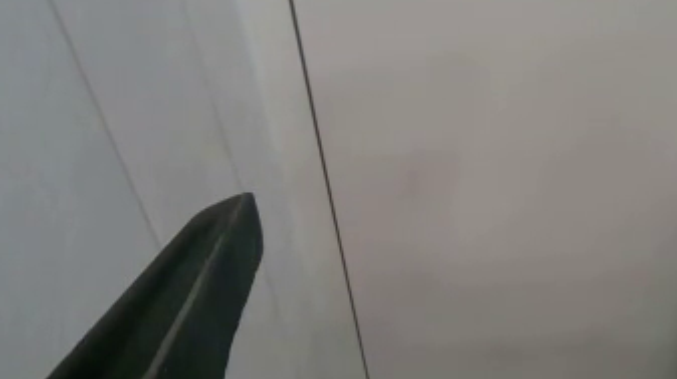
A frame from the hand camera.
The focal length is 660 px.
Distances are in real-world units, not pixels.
The vector from the point at <651, 207> to the point at <183, 131> has a length of 0.37 m.
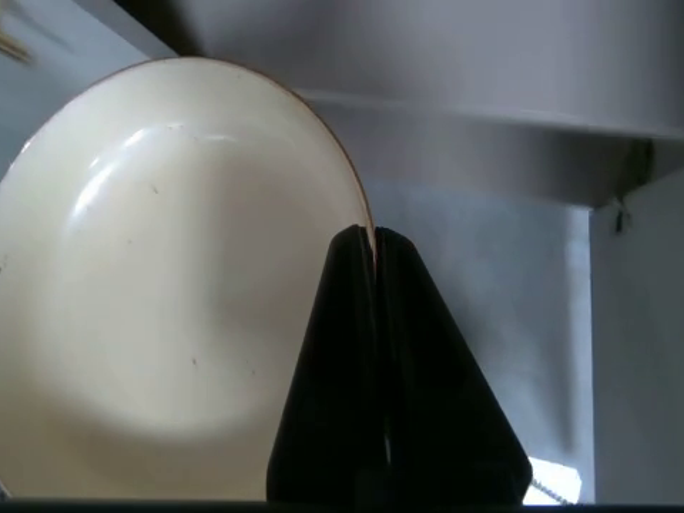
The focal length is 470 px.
The vector from the plate at <167, 271> to the point at <496, 87> has a length of 0.29 m.
